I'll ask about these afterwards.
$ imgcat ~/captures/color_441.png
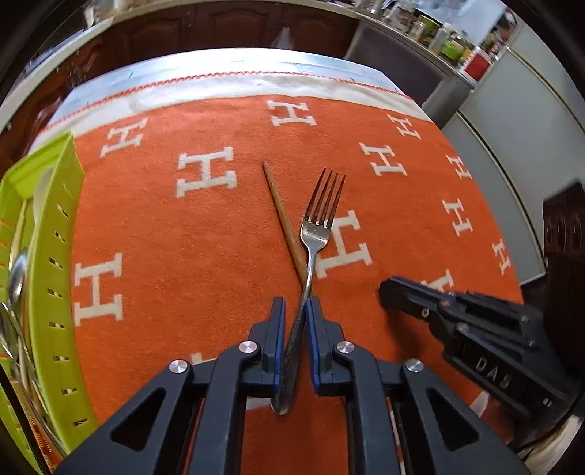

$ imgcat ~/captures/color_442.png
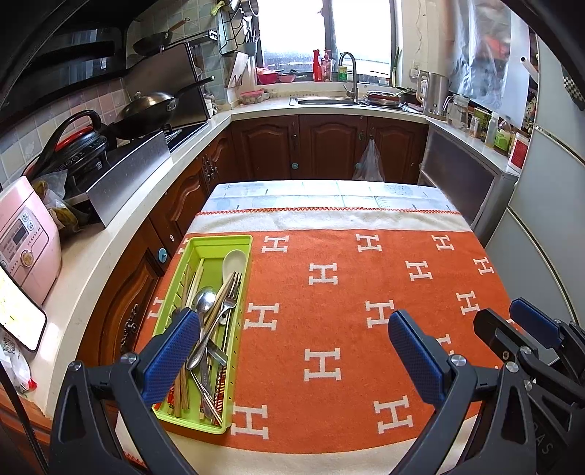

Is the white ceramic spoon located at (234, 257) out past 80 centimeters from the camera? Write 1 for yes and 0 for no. 0
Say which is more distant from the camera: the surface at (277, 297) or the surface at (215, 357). The surface at (277, 297).
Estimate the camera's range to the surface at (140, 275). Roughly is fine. About 43 centimeters.
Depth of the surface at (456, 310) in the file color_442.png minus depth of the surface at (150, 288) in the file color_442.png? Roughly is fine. About -17 centimeters.
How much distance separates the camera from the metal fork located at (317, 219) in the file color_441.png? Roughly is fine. About 16 centimeters.
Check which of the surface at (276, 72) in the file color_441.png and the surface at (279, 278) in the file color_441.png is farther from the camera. The surface at (276, 72) in the file color_441.png.
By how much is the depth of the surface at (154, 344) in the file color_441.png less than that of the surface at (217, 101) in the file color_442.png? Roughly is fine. 96 centimeters.
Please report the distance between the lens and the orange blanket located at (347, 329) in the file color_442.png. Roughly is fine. About 29 centimeters.
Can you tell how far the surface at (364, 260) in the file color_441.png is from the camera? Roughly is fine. About 16 centimeters.
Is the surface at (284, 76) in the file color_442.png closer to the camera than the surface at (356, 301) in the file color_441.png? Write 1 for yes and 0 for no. 0
